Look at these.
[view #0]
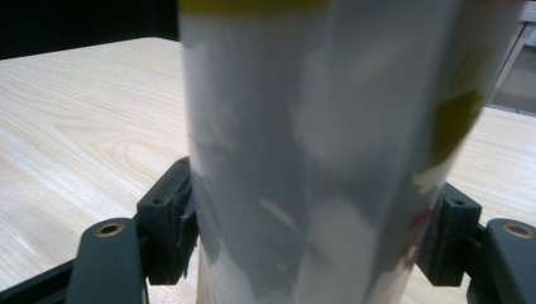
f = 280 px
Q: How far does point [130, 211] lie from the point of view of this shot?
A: In this image, the depth of point [130, 211] is roughly 0.186 m.
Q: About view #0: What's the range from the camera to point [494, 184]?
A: The z-distance from the camera to point [494, 184] is 0.239 m.
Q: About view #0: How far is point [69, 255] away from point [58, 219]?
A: As the crow flies, point [69, 255] to point [58, 219] is 0.034 m.
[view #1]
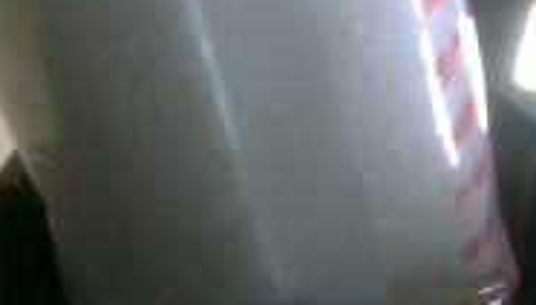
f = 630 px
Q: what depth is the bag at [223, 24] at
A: From the lens, the bag at [223, 24] is about 0.063 m away.
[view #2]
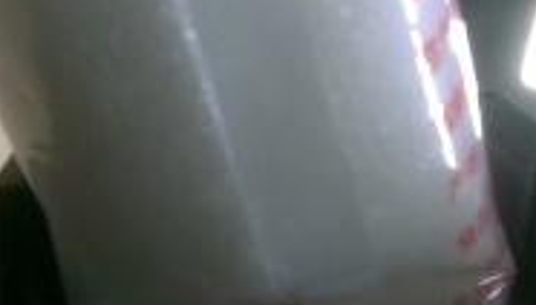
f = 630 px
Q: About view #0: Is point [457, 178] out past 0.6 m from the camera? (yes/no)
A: no
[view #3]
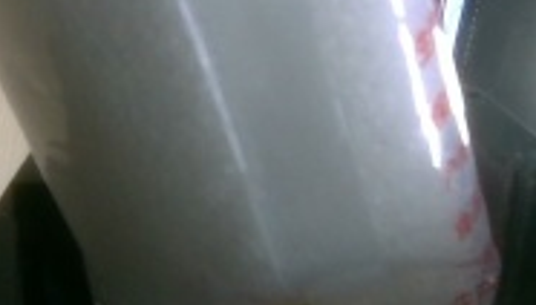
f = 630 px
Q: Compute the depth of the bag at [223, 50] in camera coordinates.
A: From the lens, the bag at [223, 50] is about 0.060 m away.
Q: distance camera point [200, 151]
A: The range from the camera to point [200, 151] is 0.064 m.
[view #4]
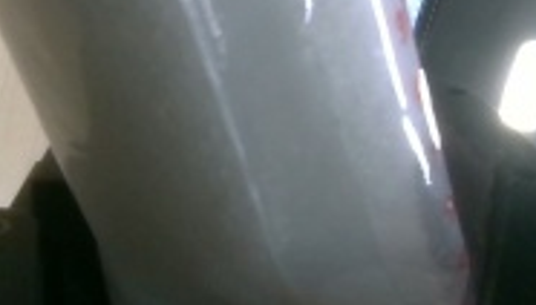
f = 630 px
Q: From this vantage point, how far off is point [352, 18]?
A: Point [352, 18] lies at roughly 0.065 m from the camera.
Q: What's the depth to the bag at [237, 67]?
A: The bag at [237, 67] lies at roughly 0.063 m from the camera.
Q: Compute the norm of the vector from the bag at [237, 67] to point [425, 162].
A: A straight line from the bag at [237, 67] to point [425, 162] would be 0.025 m long.
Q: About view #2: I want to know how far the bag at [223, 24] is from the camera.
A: The z-distance from the camera to the bag at [223, 24] is 0.064 m.
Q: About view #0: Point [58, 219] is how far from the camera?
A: Point [58, 219] has a depth from the camera of 0.177 m.
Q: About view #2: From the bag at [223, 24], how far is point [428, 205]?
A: The actual distance between the bag at [223, 24] and point [428, 205] is close to 0.032 m.
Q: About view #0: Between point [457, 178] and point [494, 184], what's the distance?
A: The real-world distance between point [457, 178] and point [494, 184] is approximately 0.031 m.
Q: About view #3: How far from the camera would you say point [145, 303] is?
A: Judging by eye, point [145, 303] is 0.073 m from the camera.
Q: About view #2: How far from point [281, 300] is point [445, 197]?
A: The actual distance between point [445, 197] and point [281, 300] is close to 0.022 m.
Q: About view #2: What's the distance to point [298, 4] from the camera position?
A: The z-distance from the camera to point [298, 4] is 0.064 m.
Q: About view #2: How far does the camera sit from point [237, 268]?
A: Along the camera's viewing axis, point [237, 268] is 0.073 m out.
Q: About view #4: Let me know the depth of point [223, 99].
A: The camera depth at point [223, 99] is 0.064 m.
